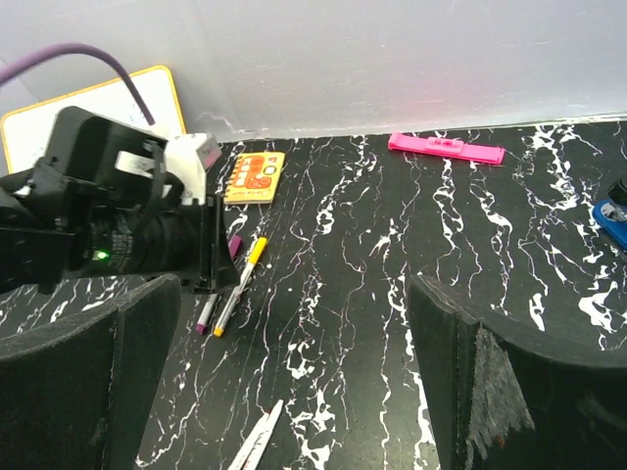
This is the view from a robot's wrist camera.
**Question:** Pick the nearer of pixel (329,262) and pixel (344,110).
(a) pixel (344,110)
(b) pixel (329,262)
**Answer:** (b) pixel (329,262)

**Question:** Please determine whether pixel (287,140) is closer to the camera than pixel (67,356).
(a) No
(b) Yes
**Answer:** (a) No

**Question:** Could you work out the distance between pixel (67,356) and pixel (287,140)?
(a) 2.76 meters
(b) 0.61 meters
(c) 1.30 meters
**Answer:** (b) 0.61 meters

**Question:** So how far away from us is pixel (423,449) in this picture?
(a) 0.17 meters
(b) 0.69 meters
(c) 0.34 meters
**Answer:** (c) 0.34 meters

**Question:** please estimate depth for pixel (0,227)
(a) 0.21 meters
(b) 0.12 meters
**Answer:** (a) 0.21 meters

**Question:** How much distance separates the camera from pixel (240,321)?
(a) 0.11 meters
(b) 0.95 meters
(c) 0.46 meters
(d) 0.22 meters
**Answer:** (c) 0.46 meters

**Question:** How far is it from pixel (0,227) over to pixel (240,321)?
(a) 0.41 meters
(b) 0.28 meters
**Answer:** (b) 0.28 meters

